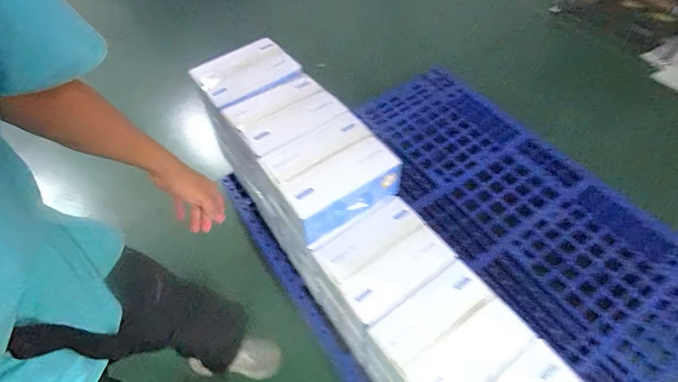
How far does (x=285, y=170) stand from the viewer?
787mm

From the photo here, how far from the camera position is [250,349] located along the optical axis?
108.0 centimetres

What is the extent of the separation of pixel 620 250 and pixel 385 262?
0.855 meters

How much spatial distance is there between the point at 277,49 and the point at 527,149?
97.6 centimetres

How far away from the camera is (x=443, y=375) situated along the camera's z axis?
0.661 meters

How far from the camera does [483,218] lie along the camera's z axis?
49.36 inches

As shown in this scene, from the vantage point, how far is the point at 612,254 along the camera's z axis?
1153mm

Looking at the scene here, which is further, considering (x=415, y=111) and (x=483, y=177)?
(x=415, y=111)

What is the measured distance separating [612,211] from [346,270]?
0.995 m

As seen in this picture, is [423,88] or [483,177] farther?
[423,88]

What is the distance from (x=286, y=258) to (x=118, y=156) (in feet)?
2.452

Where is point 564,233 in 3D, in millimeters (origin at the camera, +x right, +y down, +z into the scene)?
(727, 138, 1205)

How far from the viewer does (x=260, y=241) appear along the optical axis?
1.227 m

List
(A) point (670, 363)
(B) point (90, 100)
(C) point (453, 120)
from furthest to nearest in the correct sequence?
(C) point (453, 120), (A) point (670, 363), (B) point (90, 100)

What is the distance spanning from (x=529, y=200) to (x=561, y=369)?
721mm

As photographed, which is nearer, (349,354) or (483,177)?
(349,354)

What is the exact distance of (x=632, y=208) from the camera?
49.95 inches

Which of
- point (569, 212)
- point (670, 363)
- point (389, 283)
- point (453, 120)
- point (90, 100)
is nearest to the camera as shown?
point (90, 100)

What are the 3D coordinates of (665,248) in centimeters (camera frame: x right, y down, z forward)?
(100.2, 17.8, 115.0)

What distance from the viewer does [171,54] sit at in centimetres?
211.4

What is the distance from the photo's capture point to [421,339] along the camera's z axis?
0.696 meters

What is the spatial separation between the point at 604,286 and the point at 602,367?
0.781ft

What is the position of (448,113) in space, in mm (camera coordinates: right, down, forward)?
(442, -314, 1517)
